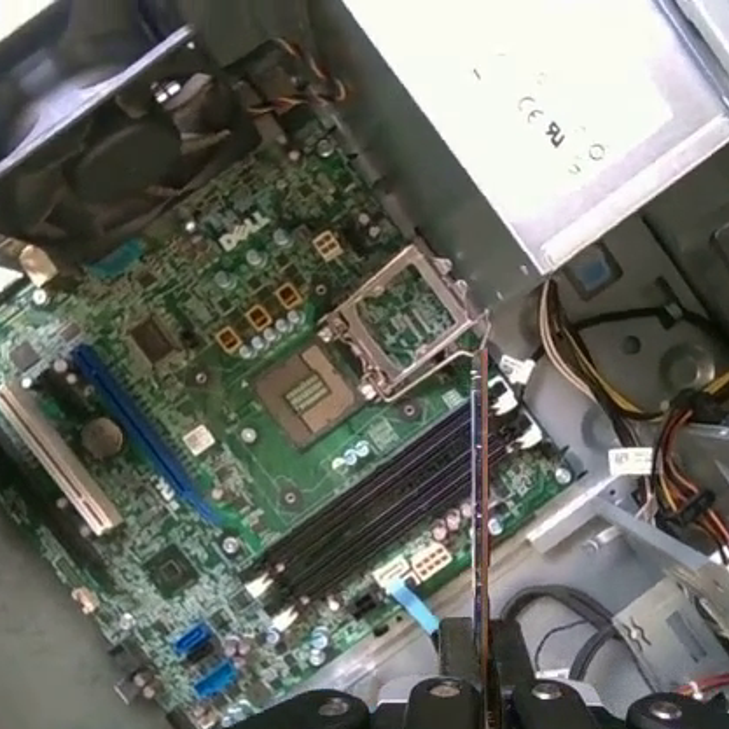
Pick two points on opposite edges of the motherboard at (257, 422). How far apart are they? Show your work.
True span ≈ 24.7 cm
Edges: (53, 566), (457, 283)
Span in pixels = √((457 − 53)² + (566 − 283)²) = 493 px
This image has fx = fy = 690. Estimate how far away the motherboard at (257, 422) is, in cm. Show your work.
Depth = focal length × true span ÷ span in pixels = 690 × 24.7 ÷ 493 = 34.6 cm
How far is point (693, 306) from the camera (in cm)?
36.3
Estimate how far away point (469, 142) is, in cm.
20.5
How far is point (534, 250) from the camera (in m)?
0.207
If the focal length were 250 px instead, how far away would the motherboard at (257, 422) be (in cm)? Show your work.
Depth = focal length × true span ÷ span in pixels = 250 × 24.7 ÷ 493 = 12.5 cm
